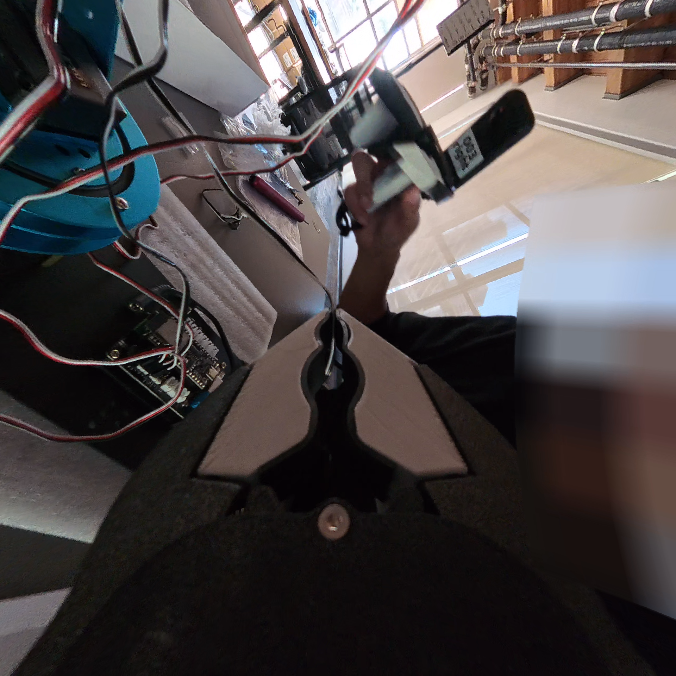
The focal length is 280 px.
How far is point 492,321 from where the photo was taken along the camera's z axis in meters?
0.422

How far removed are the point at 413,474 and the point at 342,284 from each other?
2.984 m

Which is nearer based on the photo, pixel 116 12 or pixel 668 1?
pixel 116 12

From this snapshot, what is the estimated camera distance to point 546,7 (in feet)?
10.531

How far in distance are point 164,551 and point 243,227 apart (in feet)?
1.372

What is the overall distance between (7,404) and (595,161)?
12.240 feet

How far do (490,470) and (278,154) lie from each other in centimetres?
68.3

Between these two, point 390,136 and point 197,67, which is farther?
point 197,67

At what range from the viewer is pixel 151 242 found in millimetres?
249

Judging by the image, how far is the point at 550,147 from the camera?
2.981 m

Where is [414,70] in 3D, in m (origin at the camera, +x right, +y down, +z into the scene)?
(1.321, -4.614, 4.894)

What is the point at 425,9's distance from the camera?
4423mm

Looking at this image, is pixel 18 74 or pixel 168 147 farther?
pixel 168 147

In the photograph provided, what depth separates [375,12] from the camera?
447.6cm

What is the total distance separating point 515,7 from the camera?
3.732m

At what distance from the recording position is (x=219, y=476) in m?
0.063

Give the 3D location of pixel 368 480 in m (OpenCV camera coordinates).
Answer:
(0.008, 0.037, 0.075)
